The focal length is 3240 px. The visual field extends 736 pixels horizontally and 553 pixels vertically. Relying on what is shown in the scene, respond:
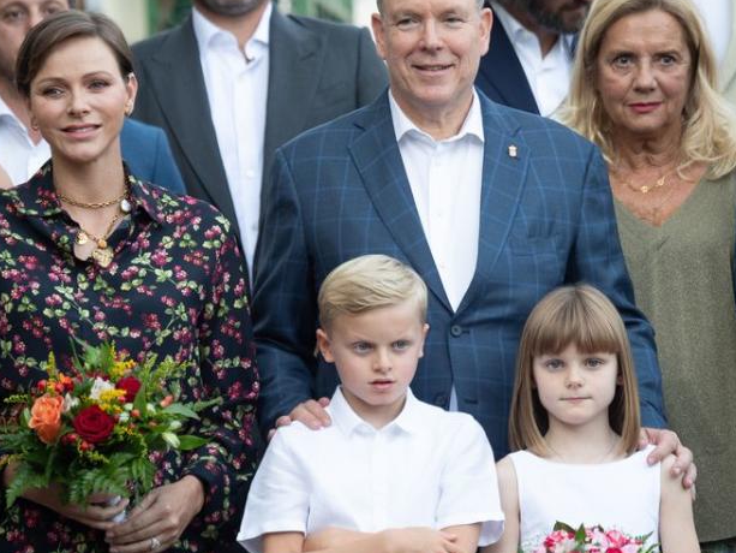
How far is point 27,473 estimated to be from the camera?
778 centimetres

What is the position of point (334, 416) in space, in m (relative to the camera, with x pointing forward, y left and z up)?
(8.54, 0.09, -0.37)

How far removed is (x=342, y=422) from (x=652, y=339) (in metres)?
1.14

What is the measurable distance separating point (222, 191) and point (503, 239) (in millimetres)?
2555

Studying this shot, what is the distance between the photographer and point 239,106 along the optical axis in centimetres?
1182

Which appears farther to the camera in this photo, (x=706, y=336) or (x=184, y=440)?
(x=706, y=336)

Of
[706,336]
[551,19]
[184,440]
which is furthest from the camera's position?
[551,19]

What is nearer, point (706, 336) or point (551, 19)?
point (706, 336)

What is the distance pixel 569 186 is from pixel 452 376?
2.31 feet

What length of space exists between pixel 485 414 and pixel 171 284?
1.02 meters

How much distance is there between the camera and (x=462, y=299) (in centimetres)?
891

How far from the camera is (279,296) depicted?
9146mm

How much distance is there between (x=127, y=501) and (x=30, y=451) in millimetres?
419

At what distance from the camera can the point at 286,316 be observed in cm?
916

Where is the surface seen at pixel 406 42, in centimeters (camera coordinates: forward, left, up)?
(907, -11, 65)

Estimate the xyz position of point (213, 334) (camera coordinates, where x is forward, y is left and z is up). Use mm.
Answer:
(8680, 415, -156)

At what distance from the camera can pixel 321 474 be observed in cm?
833

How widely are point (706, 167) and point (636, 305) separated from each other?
54 cm

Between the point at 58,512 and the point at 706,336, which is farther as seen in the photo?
the point at 706,336

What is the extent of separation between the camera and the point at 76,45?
8.72 metres

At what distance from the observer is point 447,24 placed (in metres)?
9.07

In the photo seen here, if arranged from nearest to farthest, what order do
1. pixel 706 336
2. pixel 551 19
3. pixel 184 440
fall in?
pixel 184 440 < pixel 706 336 < pixel 551 19

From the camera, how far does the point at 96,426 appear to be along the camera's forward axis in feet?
25.0
